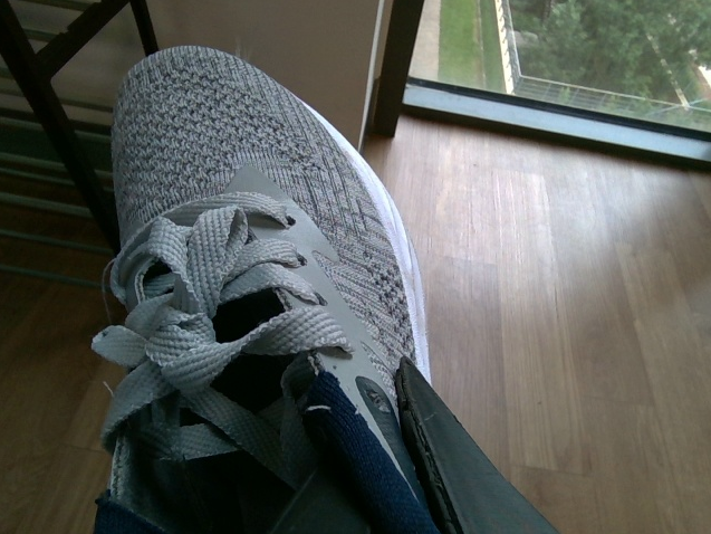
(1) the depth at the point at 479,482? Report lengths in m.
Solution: 0.062 meters.
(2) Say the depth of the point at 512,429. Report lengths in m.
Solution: 0.650 meters.
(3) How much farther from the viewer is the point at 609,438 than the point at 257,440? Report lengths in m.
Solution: 0.569 meters.
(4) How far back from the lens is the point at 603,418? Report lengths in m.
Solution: 0.670 meters.
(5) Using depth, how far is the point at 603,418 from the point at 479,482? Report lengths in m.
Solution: 0.735 meters.
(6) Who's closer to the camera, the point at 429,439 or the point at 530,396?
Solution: The point at 429,439.
